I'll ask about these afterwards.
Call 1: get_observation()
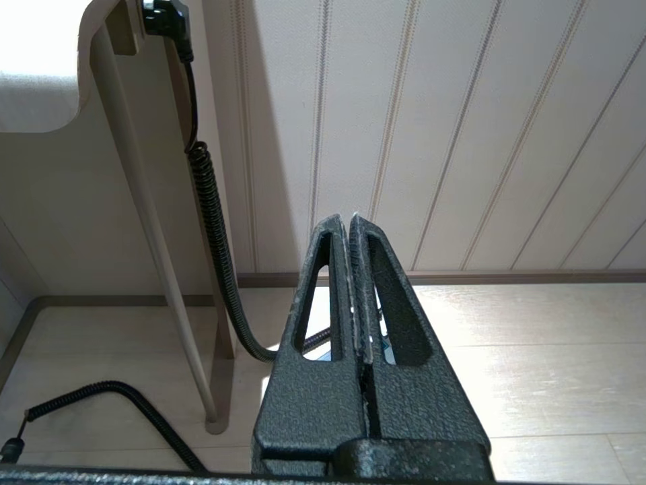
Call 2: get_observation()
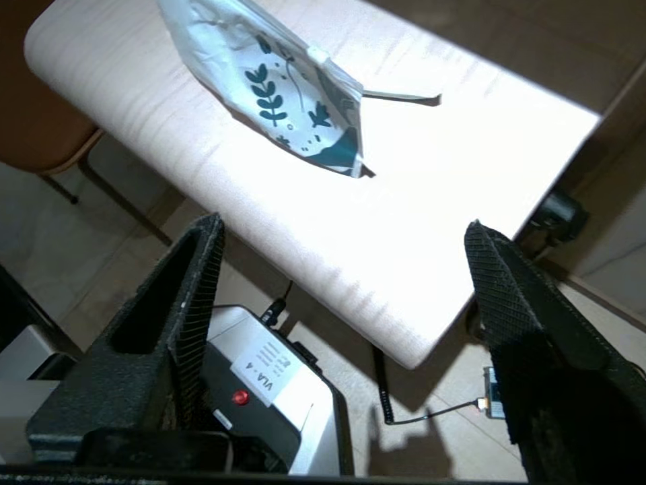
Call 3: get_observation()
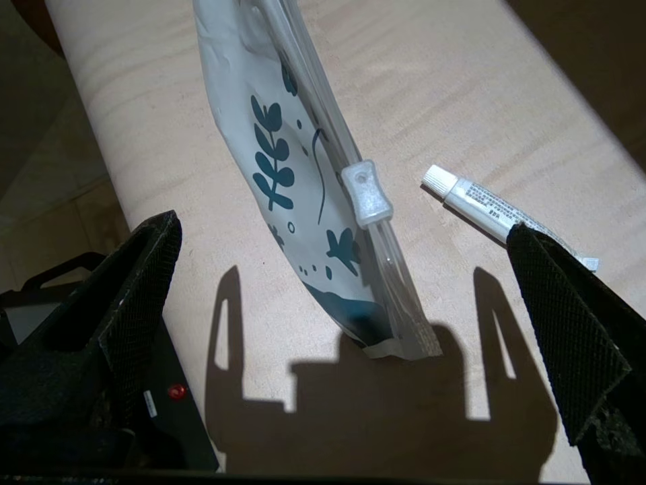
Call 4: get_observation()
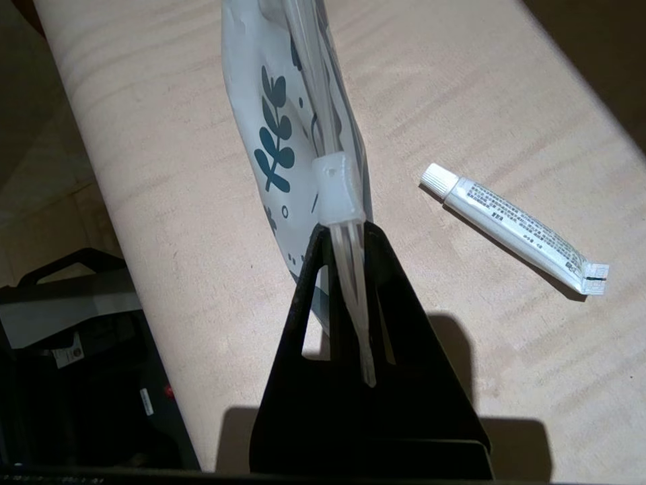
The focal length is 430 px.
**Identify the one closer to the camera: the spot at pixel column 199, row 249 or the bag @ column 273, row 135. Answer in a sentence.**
The bag @ column 273, row 135 is closer.

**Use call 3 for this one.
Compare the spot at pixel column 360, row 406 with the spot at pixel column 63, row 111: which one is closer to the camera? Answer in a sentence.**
It's the spot at pixel column 360, row 406.

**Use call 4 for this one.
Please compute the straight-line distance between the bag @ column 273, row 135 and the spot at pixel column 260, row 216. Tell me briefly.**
Around 41 mm.

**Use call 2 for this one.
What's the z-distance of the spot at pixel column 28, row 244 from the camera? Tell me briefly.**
1284 mm from the camera.

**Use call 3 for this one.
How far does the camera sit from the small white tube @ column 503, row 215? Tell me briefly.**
Estimated at 176 mm.

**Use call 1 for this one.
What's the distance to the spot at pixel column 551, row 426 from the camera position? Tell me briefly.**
768 mm from the camera.

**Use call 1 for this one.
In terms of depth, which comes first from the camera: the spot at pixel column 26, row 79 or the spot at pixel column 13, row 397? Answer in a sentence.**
It's the spot at pixel column 26, row 79.

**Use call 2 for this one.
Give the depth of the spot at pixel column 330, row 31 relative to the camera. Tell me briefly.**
About 375 mm.

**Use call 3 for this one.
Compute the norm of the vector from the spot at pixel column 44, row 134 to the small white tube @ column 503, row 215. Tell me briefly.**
roughly 1320 mm

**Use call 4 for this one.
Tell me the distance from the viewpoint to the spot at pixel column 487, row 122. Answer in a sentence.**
Its depth is about 187 mm.

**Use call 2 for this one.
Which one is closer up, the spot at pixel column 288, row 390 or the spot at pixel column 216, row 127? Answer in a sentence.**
The spot at pixel column 216, row 127 sits closer.

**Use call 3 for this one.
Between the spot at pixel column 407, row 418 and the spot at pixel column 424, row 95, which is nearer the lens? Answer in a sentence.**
The closer one is the spot at pixel column 407, row 418.

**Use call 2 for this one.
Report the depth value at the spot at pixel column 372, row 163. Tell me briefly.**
326 mm, roughly.

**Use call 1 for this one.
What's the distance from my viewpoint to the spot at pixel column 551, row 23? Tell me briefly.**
Maybe 621 mm.

